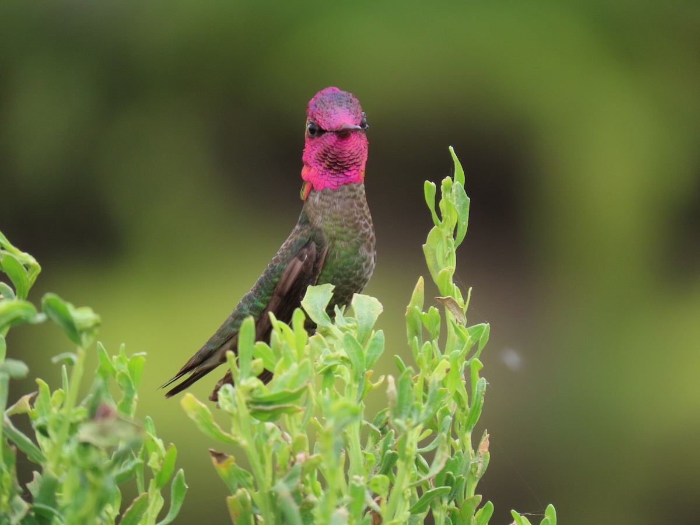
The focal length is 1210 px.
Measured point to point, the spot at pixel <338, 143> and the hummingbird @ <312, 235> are 27 mm apart.
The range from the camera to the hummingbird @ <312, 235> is 327 mm.
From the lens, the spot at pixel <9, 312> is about 195 mm away.
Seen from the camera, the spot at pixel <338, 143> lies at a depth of 318 mm.
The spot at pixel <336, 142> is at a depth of 318 mm.
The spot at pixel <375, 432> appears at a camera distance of 234 mm.
